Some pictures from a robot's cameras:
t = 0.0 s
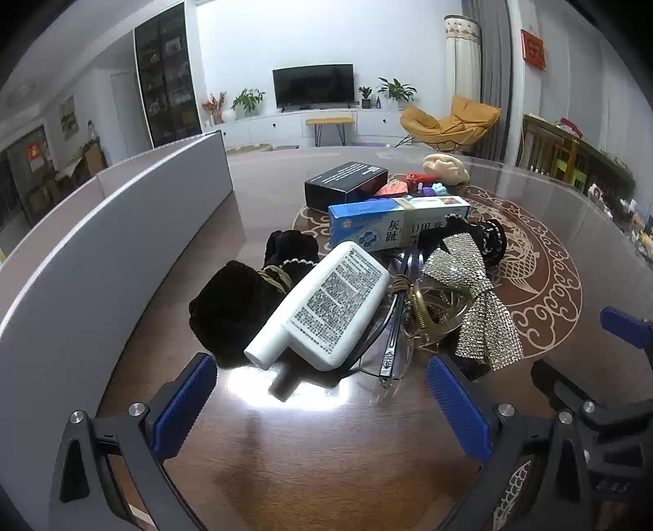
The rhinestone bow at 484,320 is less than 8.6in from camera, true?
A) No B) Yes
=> B
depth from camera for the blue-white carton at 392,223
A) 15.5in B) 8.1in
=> B
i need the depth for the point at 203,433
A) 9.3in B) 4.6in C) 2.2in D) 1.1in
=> B
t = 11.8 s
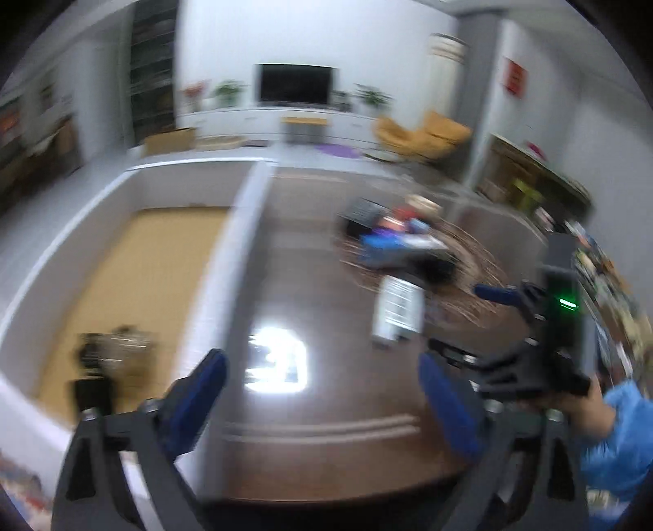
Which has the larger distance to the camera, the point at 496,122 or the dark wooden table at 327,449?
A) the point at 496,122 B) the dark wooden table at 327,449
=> A
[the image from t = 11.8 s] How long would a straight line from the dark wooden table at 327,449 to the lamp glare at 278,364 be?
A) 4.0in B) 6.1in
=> A
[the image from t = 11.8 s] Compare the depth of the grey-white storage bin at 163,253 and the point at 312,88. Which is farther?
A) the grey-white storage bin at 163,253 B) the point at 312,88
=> B
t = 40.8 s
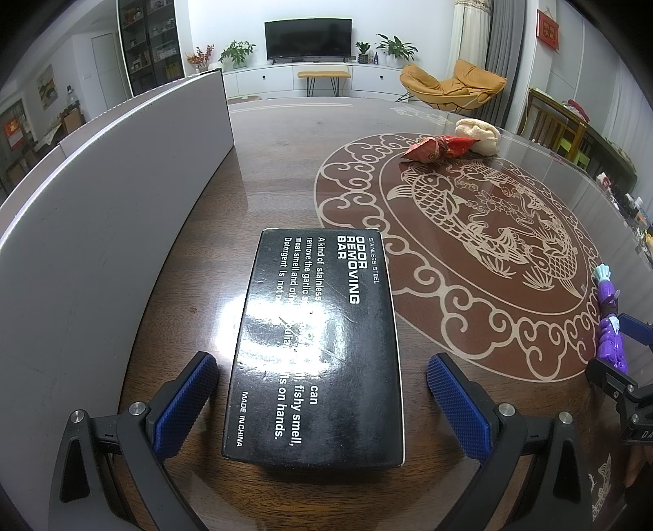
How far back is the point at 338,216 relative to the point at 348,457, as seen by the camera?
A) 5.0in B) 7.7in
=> A
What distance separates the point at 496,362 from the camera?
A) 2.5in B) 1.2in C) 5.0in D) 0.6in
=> C
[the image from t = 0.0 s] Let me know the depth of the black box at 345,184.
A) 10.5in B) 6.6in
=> A
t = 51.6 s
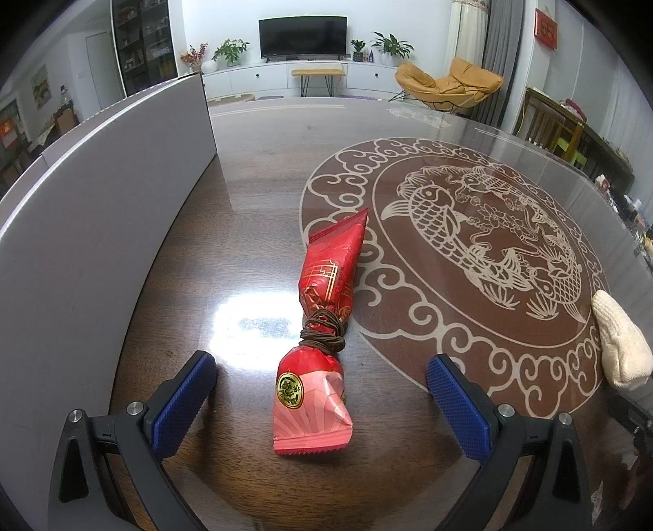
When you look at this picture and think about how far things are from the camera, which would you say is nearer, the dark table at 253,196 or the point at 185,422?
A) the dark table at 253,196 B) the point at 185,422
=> B
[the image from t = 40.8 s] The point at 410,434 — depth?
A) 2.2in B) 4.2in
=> B
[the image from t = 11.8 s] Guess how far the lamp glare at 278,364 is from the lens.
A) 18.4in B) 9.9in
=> B
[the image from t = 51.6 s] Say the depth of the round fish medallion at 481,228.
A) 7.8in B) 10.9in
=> A
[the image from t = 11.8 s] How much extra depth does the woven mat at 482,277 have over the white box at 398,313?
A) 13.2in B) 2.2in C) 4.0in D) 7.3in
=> C
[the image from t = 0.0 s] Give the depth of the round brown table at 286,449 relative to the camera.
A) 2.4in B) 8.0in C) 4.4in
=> C
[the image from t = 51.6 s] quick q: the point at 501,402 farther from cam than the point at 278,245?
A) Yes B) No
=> B
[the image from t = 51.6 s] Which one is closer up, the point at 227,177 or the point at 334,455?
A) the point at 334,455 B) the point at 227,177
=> A
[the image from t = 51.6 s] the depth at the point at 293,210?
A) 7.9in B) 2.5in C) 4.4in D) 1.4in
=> A
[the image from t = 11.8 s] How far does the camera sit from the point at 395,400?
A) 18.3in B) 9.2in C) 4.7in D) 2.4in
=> B
